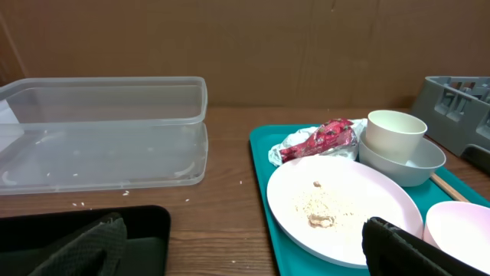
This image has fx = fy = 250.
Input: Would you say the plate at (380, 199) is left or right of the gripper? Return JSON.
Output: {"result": "right"}
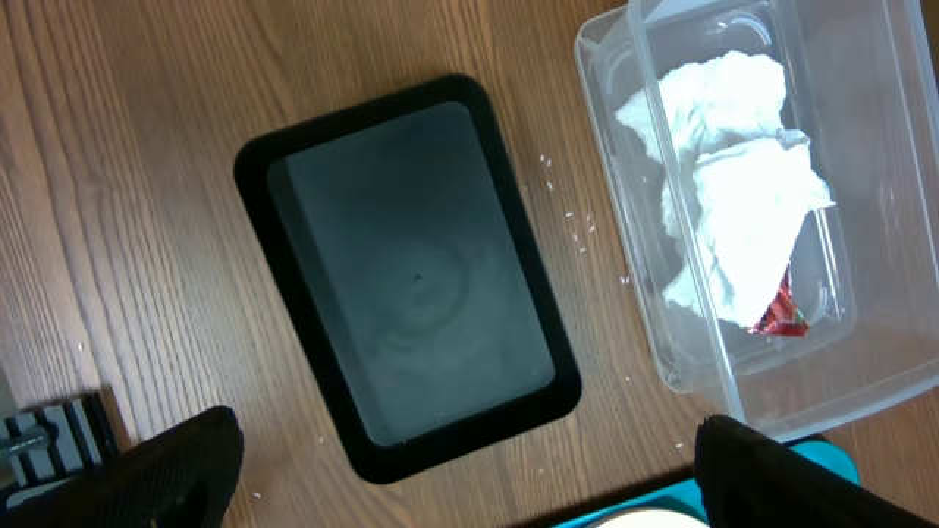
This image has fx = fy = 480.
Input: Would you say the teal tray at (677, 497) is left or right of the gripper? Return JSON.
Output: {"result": "right"}
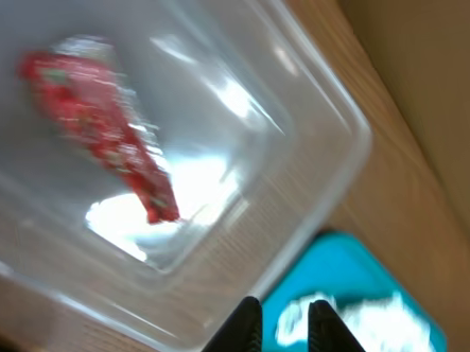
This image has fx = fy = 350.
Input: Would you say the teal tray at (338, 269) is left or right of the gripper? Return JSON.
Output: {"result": "right"}
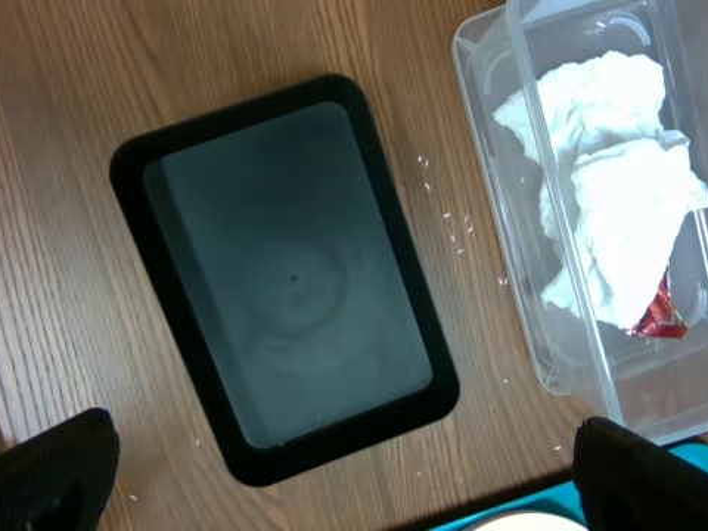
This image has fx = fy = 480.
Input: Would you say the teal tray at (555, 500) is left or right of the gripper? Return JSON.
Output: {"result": "right"}
